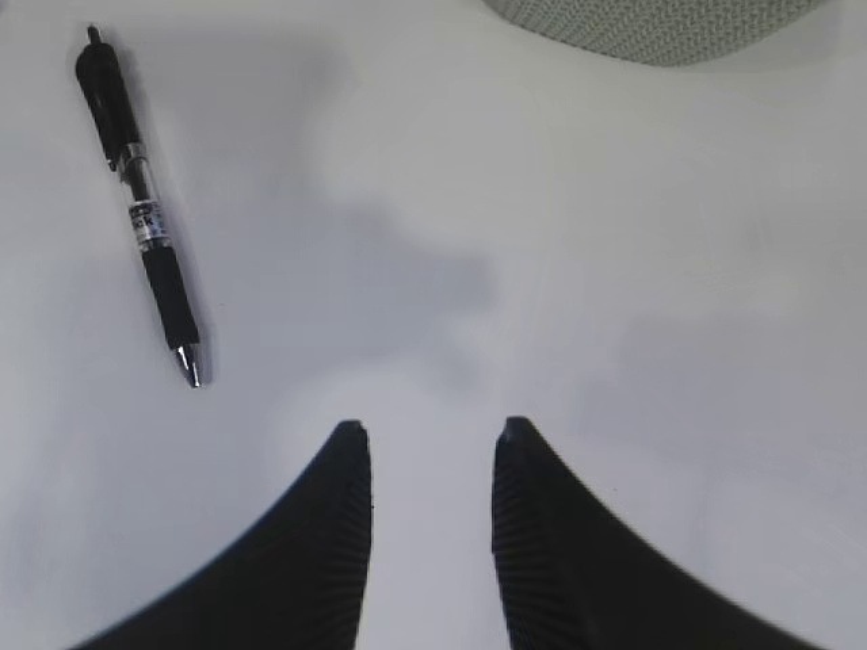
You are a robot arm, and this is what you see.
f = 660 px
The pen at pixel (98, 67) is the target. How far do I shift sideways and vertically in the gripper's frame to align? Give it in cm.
12.4 to the left; 4.8 up
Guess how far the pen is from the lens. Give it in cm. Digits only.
25.8
